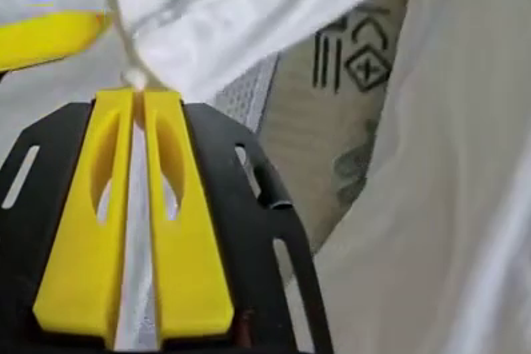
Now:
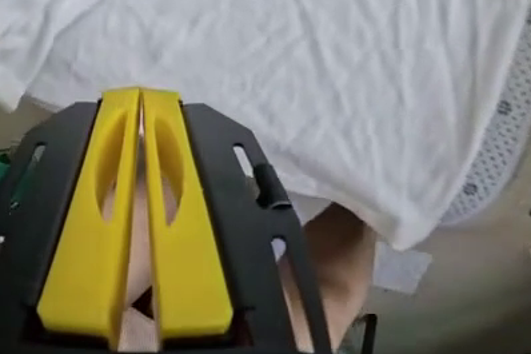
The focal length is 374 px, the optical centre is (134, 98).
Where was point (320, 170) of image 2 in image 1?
hidden
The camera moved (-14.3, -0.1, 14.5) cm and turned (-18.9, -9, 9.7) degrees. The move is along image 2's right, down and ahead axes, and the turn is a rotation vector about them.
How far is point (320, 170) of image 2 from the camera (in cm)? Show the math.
In image 1: hidden, so can't triangulate
Depth by eye ≈ 27.1 cm
